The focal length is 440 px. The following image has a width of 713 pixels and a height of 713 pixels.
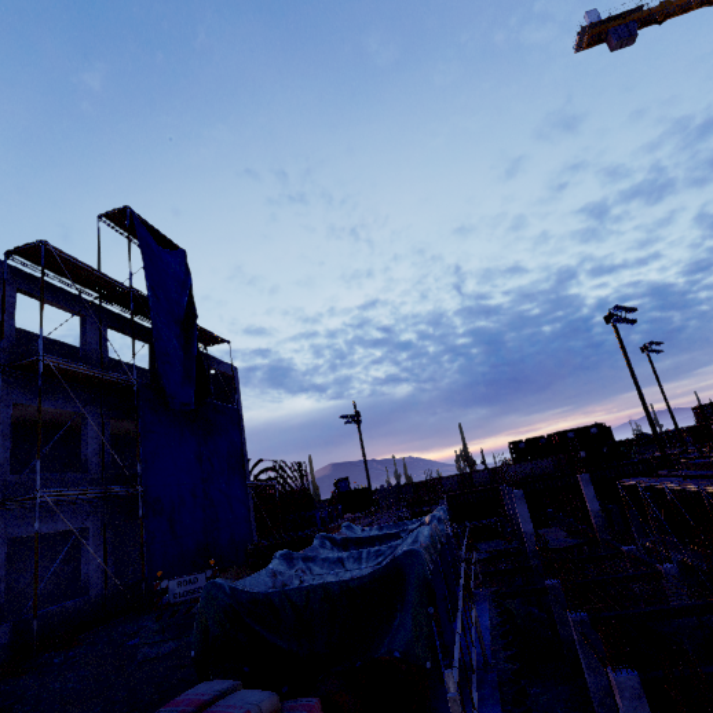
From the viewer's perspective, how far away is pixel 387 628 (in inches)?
153

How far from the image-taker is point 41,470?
1828 centimetres

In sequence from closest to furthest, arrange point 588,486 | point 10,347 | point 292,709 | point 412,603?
point 292,709 < point 412,603 < point 10,347 < point 588,486

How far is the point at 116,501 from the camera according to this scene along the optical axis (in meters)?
16.6

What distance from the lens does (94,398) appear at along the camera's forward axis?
55.0ft

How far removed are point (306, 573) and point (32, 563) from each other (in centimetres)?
1709

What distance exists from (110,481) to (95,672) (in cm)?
917

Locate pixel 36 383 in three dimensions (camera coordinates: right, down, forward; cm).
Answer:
(-1068, 90, 1454)

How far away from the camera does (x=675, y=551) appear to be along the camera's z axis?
85.0ft

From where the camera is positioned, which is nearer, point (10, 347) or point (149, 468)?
point (10, 347)

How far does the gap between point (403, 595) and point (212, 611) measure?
2.01m

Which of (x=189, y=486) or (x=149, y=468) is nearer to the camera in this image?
(x=149, y=468)

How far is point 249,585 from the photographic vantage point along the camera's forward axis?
518 cm

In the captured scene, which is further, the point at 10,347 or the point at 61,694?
the point at 10,347

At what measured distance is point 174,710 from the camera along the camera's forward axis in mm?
2810

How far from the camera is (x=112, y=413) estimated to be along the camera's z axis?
17.5m

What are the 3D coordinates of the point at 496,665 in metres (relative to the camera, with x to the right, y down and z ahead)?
(1.86, 4.12, 5.87)

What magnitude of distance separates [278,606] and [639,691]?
12.0 m

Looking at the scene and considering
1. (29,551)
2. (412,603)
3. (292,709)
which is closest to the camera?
(292,709)

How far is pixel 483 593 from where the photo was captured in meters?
9.15

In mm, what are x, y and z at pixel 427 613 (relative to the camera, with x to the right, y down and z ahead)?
(647, 2357, 4037)

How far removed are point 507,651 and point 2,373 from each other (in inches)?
599

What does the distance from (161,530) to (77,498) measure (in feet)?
10.0
